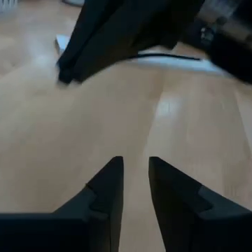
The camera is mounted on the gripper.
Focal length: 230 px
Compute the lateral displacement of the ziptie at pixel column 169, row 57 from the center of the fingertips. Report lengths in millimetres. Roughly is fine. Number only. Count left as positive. -91
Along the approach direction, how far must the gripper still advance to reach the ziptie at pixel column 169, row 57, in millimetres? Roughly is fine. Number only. 369
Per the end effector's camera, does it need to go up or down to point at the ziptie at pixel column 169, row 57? up
